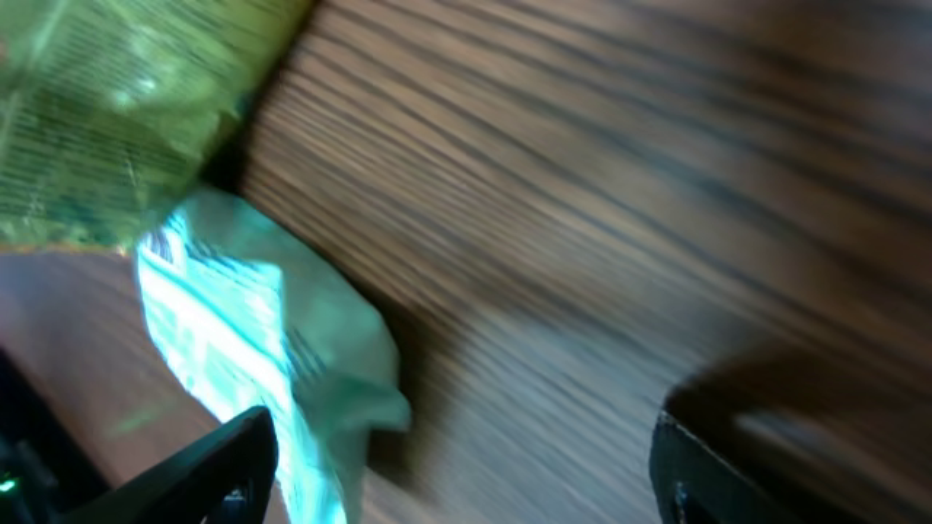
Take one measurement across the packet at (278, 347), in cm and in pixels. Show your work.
Real size ≈ 8.5 cm
Opposite edges: (173, 214), (364, 455)
Size in pixels = √((364 - 173)² + (455 - 214)²) = 308 px
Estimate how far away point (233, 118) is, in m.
0.13
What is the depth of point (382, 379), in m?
0.12
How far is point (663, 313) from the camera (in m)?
0.09
